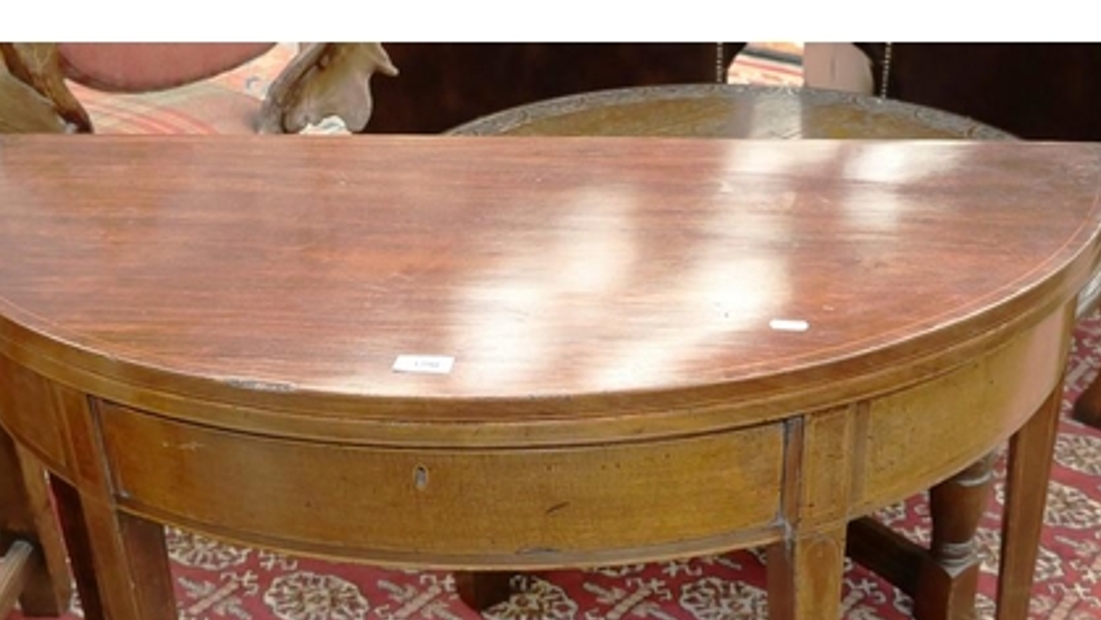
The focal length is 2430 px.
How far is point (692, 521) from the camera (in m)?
1.896
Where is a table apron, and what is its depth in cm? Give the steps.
Location: (526, 476)
Endpoints: (53, 468), (1031, 413)
Span in the image = sqrt((1031 - 53)^2 + (468 - 413)^2) = 980 px
Physical span: about 76.7 cm
Depth = focal length * physical span / span in the image = 2430 * 76.7 / 980 = 190.2 cm
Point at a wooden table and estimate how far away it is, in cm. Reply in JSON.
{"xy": [516, 379], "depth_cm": 182.4}
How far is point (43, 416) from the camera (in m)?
1.986
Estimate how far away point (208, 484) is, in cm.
191.9
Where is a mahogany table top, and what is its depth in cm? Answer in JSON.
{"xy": [505, 264], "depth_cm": 200.5}
